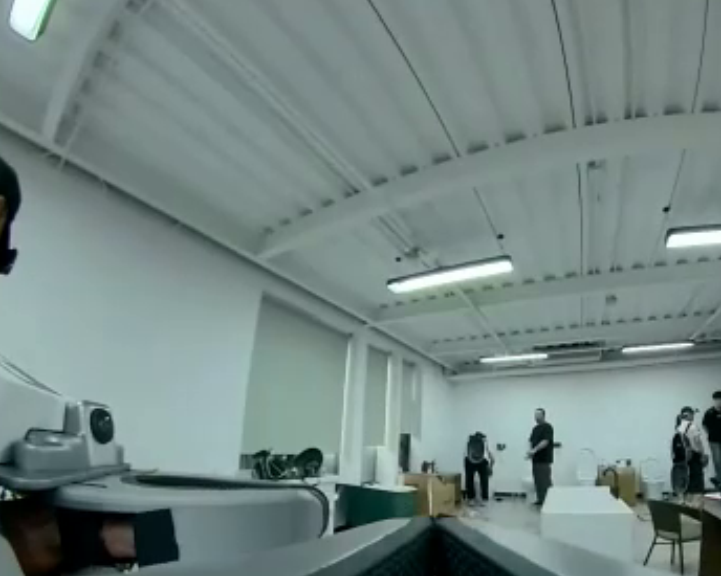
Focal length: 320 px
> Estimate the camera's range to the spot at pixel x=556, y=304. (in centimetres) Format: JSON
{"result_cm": 351.7}
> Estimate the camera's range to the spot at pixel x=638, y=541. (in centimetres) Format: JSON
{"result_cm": 175.7}
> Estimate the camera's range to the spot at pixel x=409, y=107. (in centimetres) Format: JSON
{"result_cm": 174.9}
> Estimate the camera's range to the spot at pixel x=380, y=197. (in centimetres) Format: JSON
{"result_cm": 225.4}
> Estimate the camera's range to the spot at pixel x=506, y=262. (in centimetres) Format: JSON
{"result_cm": 237.9}
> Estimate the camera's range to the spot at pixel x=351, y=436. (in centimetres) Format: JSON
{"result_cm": 373.7}
